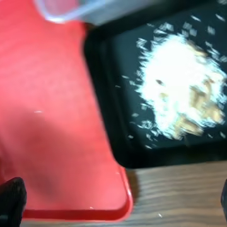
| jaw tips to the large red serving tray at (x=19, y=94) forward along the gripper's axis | 26.4 cm |
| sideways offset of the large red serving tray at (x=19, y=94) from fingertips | left by 18.4 cm |
